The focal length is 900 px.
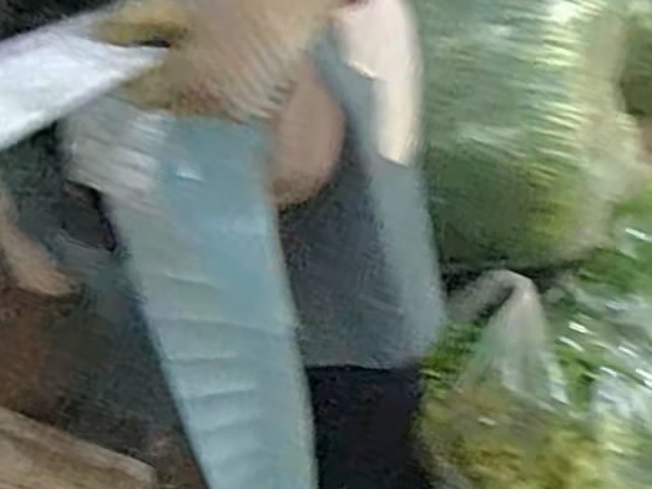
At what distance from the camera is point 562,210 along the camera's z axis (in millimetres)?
1030

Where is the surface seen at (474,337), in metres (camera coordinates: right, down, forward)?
(0.169, 0.105, 1.007)

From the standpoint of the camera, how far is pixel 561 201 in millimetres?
1024

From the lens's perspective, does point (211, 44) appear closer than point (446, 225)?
Yes

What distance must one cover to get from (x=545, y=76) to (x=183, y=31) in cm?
55.5

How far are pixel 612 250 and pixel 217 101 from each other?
2.218ft

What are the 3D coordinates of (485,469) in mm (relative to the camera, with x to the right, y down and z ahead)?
(183, 257, 998)

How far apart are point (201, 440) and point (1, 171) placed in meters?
0.283

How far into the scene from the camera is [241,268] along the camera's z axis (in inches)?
27.49

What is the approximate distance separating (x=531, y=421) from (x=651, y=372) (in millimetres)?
156

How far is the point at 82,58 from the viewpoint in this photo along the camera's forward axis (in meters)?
0.516

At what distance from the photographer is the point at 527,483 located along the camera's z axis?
98.8 cm

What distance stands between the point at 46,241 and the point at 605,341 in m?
0.622

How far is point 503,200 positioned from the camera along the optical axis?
1.017 metres

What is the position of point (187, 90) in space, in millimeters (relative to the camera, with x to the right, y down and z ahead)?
(-74, -82, 522)

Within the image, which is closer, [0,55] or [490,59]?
[0,55]

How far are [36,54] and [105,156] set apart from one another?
70 mm

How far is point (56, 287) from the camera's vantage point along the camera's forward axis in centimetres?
77.3

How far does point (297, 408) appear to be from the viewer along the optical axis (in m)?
0.810

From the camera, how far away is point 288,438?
0.838 metres
